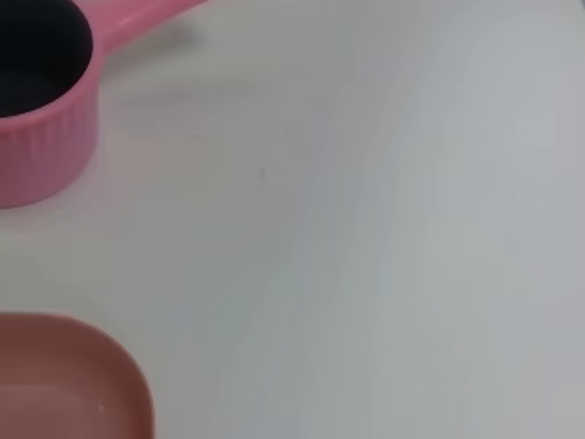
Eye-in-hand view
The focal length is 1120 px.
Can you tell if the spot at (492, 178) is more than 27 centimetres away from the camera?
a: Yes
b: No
a: Yes
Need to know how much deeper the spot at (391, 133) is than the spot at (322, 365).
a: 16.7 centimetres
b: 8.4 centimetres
b: 8.4 centimetres
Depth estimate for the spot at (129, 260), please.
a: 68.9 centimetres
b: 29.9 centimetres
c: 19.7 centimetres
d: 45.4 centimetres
d: 45.4 centimetres
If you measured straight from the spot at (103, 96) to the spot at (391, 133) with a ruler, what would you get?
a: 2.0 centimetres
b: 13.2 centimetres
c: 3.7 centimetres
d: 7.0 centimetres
b: 13.2 centimetres
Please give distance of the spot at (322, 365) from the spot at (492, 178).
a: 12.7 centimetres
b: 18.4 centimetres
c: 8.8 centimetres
a: 12.7 centimetres
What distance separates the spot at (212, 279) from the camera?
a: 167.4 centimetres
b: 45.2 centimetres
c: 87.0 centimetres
b: 45.2 centimetres
